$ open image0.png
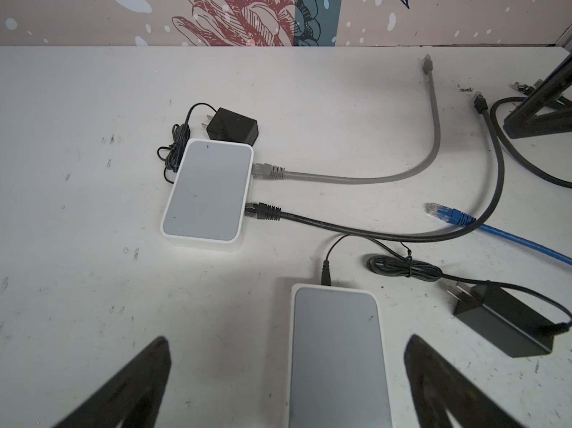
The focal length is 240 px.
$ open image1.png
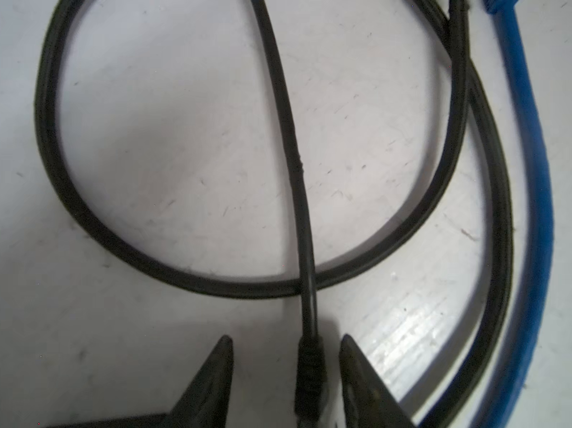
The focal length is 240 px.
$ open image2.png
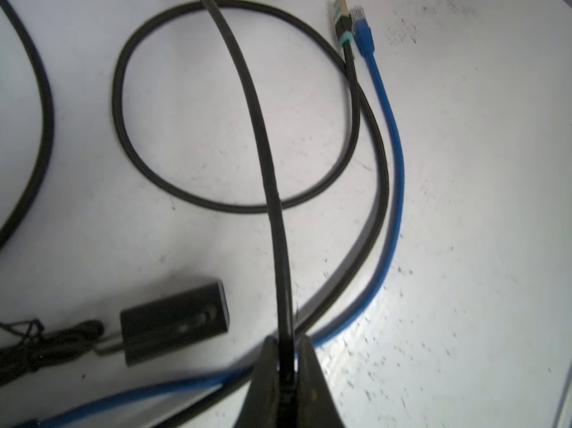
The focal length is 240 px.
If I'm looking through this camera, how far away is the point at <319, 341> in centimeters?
Roughly 16.4 cm from the viewpoint.
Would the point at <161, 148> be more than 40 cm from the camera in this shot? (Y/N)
N
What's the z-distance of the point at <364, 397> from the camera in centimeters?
16.6 cm from the camera.
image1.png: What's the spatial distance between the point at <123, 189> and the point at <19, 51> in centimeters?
It comes to 8.2 cm.
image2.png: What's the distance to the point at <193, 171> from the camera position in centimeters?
The depth is 17.3 cm.
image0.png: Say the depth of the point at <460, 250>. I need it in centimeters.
Its depth is about 24.6 cm.
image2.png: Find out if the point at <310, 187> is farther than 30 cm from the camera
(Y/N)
N
